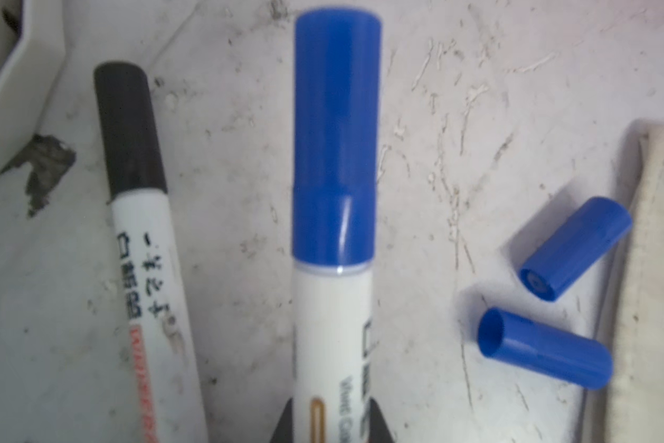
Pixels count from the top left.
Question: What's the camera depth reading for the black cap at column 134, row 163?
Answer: Somewhere near 93 millimeters.

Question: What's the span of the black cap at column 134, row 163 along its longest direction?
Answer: It measures roughly 34 millimeters.

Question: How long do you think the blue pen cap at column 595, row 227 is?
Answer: It's 37 millimeters long.

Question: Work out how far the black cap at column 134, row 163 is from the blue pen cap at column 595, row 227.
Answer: I get 134 millimeters.

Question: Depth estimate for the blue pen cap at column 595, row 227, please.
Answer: Around 108 millimeters.

